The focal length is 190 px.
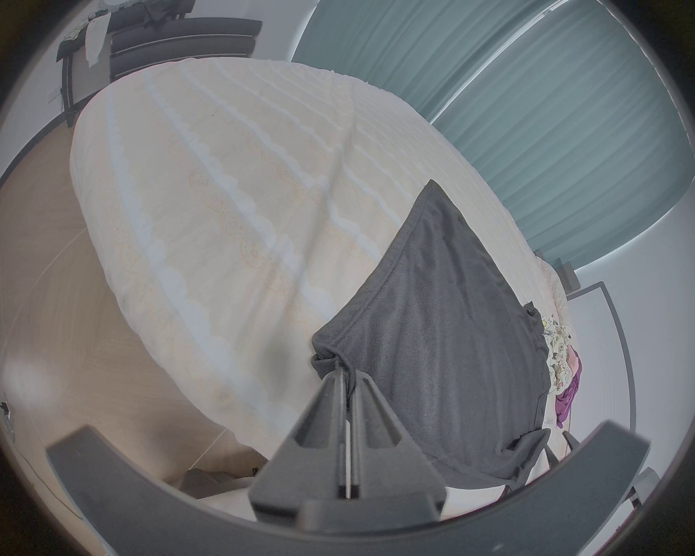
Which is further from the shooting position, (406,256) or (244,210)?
(406,256)

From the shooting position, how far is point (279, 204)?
0.15 metres

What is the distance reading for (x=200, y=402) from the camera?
0.255ft

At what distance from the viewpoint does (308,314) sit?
13.0 cm

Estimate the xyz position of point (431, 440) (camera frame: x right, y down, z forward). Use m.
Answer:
(0.072, 0.137, 0.121)

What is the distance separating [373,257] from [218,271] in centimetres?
13.1

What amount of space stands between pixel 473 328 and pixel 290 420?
0.22 m

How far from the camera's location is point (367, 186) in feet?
0.74

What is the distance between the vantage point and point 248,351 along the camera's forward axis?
0.334 feet

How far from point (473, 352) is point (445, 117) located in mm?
1647

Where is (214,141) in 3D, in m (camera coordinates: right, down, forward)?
(-0.136, -0.143, 0.144)

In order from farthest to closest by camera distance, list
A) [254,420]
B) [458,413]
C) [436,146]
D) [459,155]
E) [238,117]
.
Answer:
1. [459,155]
2. [436,146]
3. [238,117]
4. [458,413]
5. [254,420]

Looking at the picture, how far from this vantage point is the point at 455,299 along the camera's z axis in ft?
0.68

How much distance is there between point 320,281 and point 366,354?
64mm

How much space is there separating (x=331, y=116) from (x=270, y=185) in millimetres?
246

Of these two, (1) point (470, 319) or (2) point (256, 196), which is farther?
(1) point (470, 319)

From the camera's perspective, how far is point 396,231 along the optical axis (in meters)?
0.22

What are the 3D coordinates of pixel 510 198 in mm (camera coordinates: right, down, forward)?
(1304, -634, 1126)

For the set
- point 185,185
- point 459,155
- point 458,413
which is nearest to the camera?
point 185,185

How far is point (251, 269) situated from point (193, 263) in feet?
0.13

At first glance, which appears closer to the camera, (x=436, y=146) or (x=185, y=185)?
(x=185, y=185)

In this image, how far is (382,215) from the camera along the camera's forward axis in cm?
21.5

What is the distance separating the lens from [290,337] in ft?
0.39
